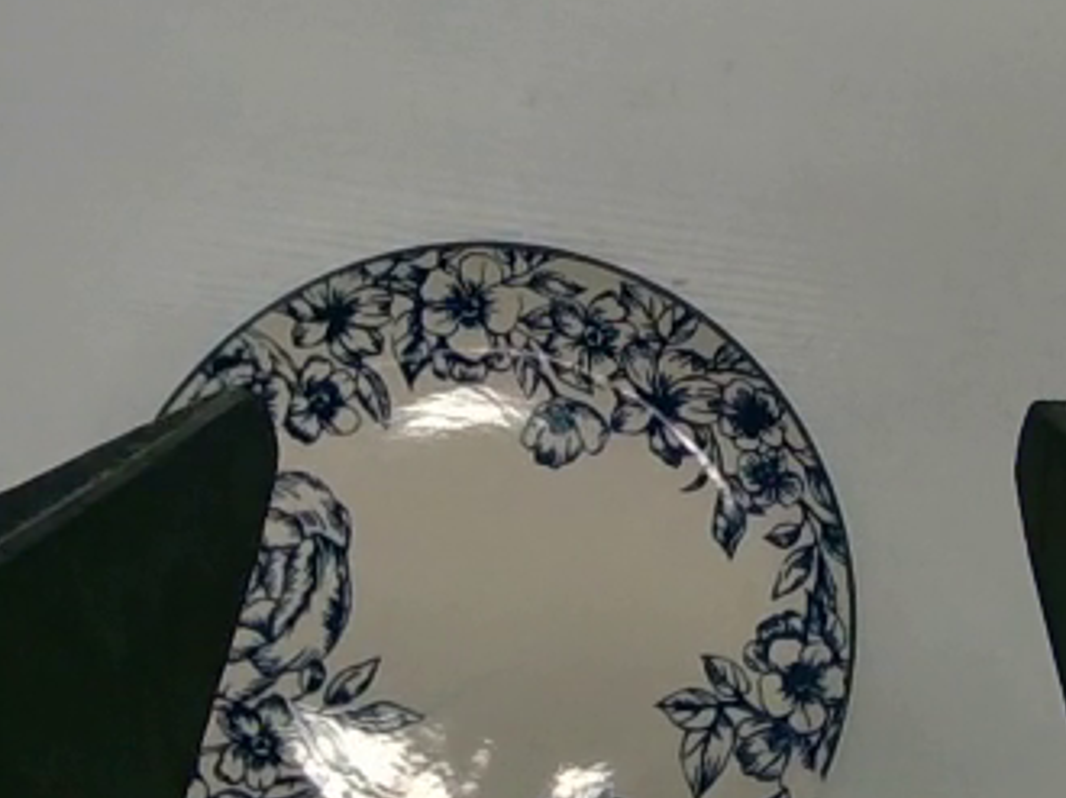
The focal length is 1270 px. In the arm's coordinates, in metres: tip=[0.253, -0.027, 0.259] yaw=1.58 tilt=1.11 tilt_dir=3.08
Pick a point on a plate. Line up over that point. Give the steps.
Plate: at (528, 718)
Going straight down, the gripper lands at: (575, 507)
Error right in the image ≈ -0.013 m
Error up in the image ≈ -0.062 m
Image right, in the arm's axes = (cos(yaw), sin(yaw)) = (cos(1.58), sin(1.58)) = (-0.009, 1.000)
Image up, in the arm's axes = (-sin(yaw), cos(yaw)) = (-1.000, -0.009)
Move = error right × image right + error up × image up = -0.013 × (-0.009, 1.000) + (-0.062) × (-1.000, -0.009) = (0.062, -0.012) m
Goal = tip + move = (0.253, -0.027) + (0.062, -0.012) = (0.315, -0.039) m
Length of the move = √(0.062² + (-0.012)²) = 0.063 m
Already lined up (within 0.02 m)? 0.063 ≥ 0.02, so no
